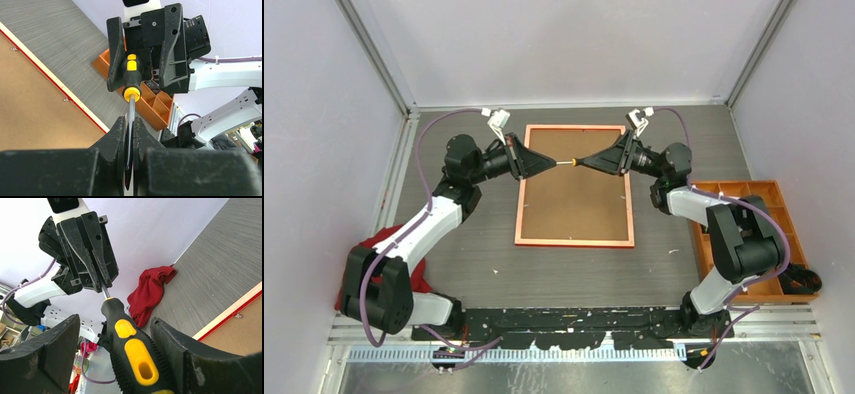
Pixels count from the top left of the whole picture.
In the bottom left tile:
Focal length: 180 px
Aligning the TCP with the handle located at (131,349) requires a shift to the right.
